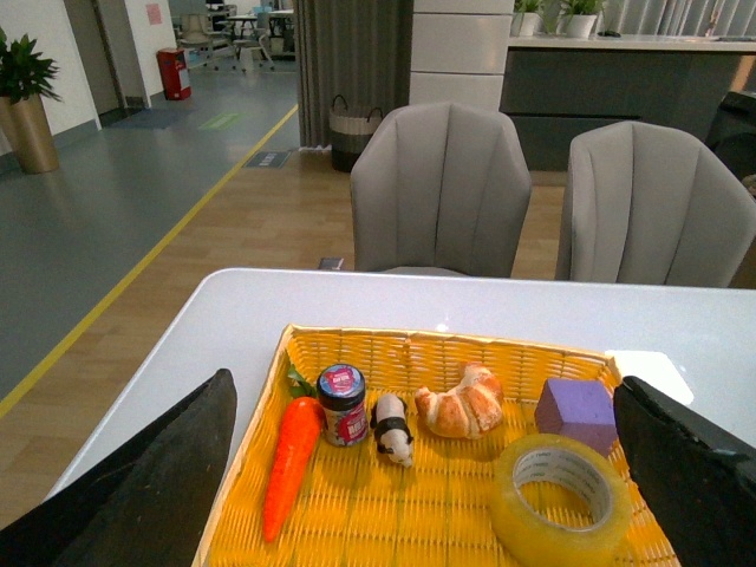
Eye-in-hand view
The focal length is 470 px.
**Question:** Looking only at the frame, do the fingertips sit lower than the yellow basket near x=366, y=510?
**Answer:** No

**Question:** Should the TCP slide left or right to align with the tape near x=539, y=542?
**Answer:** Right

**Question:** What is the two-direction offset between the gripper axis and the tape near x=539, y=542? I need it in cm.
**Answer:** Right: 12.0 cm, then down: 28.9 cm

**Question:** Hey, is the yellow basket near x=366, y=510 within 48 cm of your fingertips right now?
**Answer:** Yes

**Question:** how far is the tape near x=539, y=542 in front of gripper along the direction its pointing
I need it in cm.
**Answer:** About 14.2 cm

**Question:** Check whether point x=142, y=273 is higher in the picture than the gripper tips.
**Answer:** Yes

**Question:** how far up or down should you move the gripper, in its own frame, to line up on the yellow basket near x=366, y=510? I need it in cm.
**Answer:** Down: 32.4 cm

